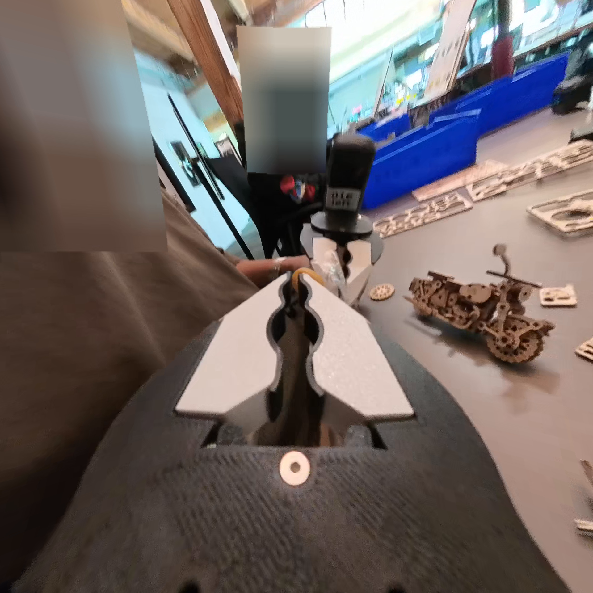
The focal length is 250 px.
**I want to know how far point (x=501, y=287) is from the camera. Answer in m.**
0.203m

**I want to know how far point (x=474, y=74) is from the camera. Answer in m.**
2.979m

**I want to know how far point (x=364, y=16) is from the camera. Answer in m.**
4.670m

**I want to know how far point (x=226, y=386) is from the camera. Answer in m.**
0.070m

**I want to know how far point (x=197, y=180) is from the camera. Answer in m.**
4.651m

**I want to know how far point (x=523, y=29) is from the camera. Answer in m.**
3.350m

